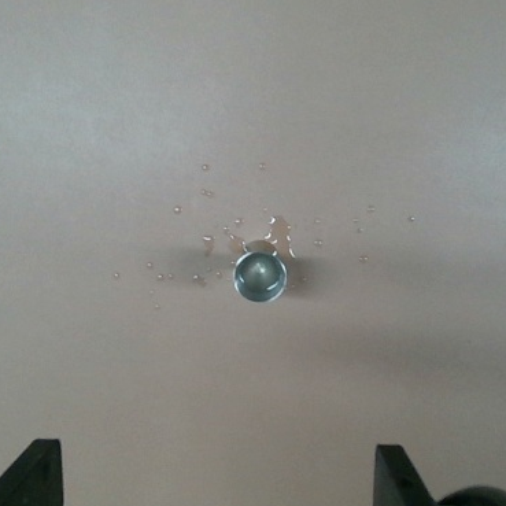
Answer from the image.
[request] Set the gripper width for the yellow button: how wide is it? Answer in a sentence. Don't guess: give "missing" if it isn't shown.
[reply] missing
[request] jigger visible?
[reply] Yes
